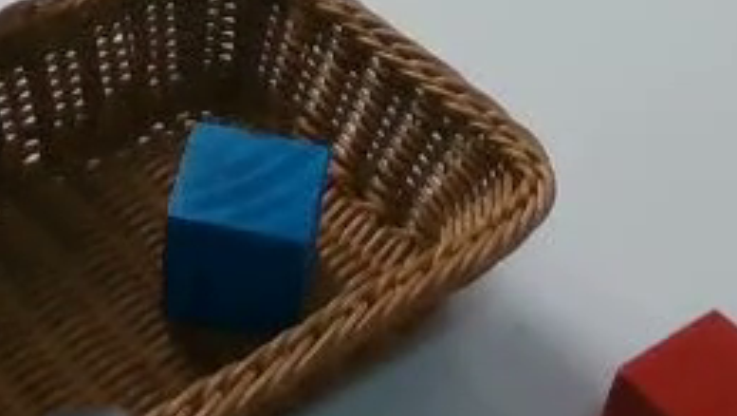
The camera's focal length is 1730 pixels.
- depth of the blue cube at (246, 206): 59 cm.
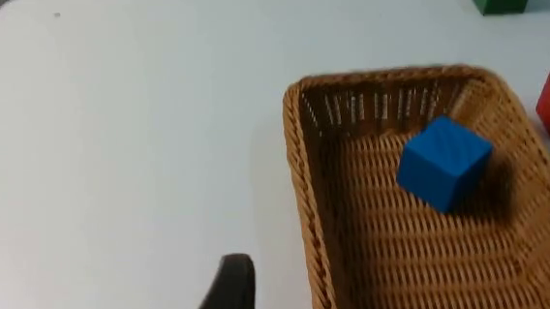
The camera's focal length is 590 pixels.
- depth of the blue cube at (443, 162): 47 cm.
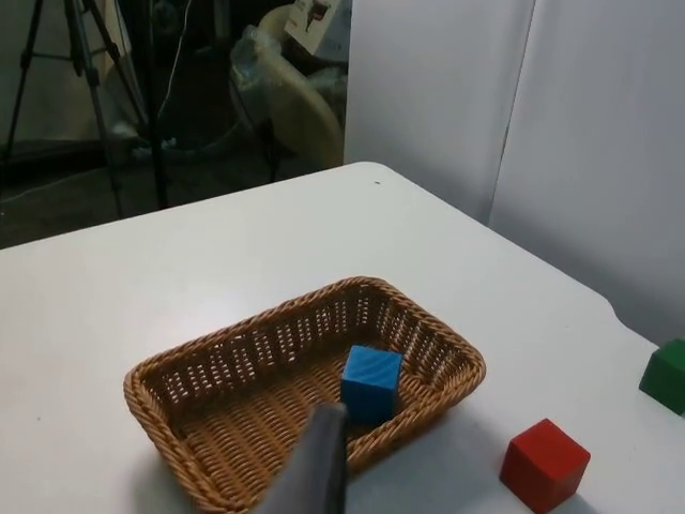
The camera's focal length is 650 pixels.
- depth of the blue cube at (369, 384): 58 cm.
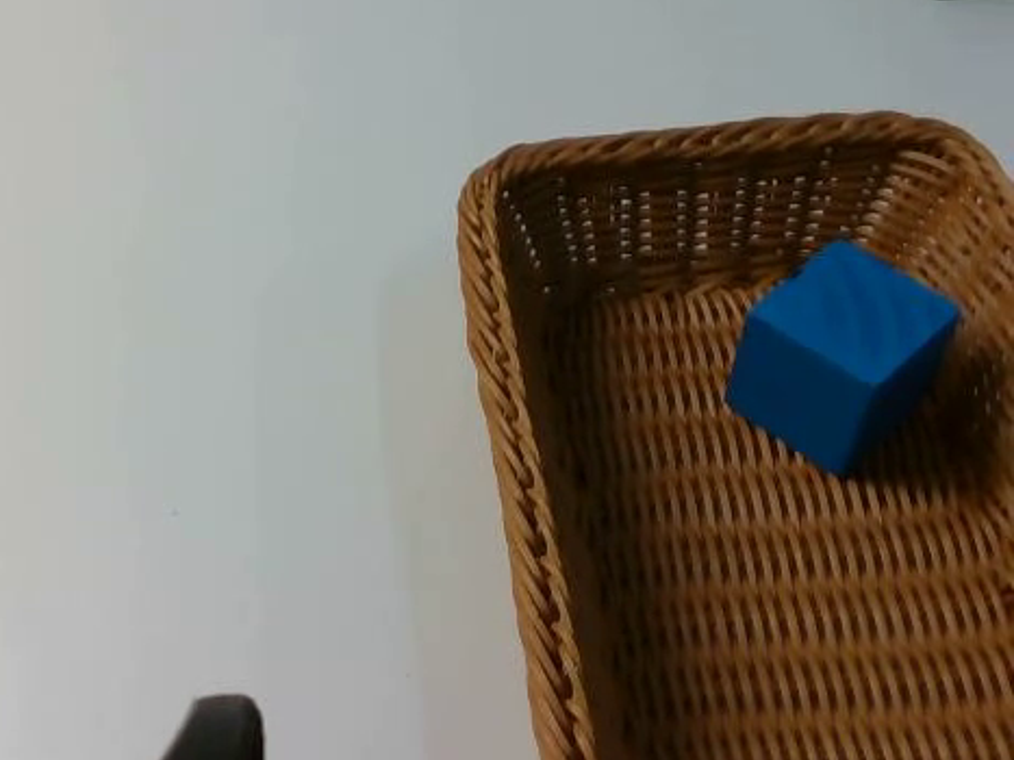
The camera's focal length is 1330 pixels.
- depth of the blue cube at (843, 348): 44 cm.
